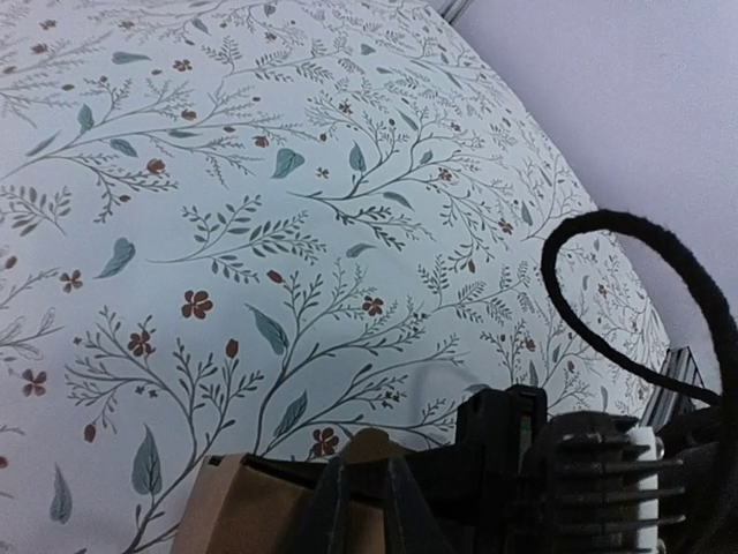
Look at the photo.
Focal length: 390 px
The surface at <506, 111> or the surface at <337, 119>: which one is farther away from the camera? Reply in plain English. That's the surface at <506, 111>.
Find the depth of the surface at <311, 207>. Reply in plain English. About 10.0 inches.
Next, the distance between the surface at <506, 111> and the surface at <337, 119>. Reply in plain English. The distance is about 12.0 inches.
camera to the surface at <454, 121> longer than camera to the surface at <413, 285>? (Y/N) Y
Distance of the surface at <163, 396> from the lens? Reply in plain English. Estimated at 6.3 inches.
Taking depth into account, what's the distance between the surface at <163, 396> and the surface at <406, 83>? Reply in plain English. Somewhere around 14.9 inches.
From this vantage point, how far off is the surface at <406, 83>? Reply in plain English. 15.6 inches.
